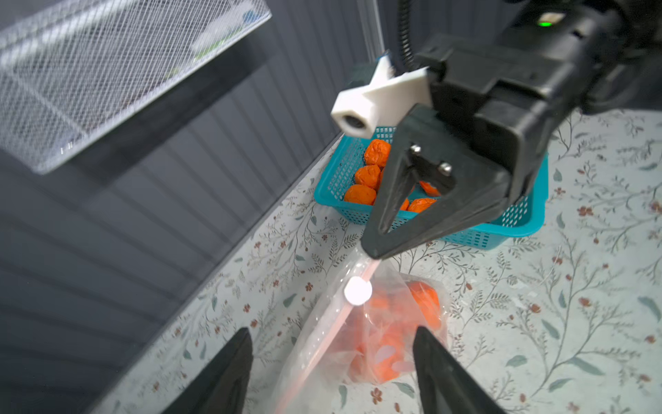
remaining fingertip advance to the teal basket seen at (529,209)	0.209 m
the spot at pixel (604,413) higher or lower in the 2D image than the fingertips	Lower
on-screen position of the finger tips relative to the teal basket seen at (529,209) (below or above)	Below
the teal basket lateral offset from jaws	Right 0.261 m
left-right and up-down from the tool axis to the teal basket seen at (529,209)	Right 0.261 m / down 0.053 m
